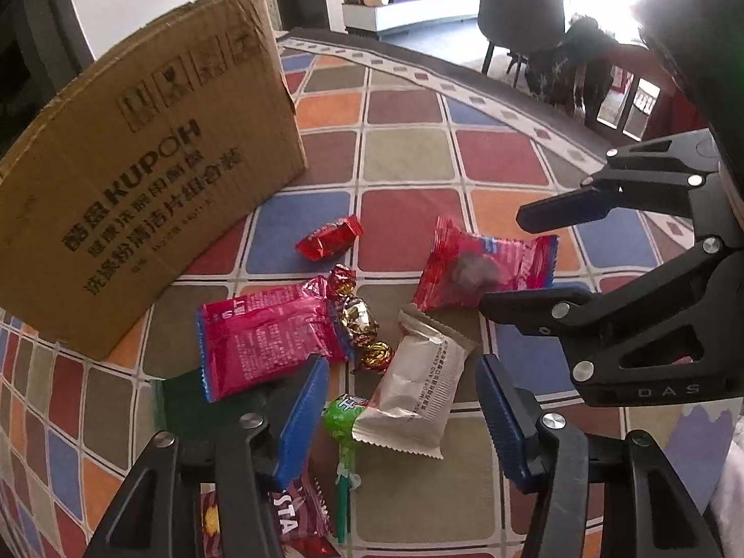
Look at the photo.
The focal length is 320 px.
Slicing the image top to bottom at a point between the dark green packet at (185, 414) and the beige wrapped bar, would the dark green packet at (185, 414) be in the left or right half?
Left.
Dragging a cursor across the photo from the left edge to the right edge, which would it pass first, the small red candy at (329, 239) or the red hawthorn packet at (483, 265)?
The small red candy.
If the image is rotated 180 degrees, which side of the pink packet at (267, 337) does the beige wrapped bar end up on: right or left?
Left.
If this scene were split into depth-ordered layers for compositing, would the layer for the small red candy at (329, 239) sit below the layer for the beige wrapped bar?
Yes.
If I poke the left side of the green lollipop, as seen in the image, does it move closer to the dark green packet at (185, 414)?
No.
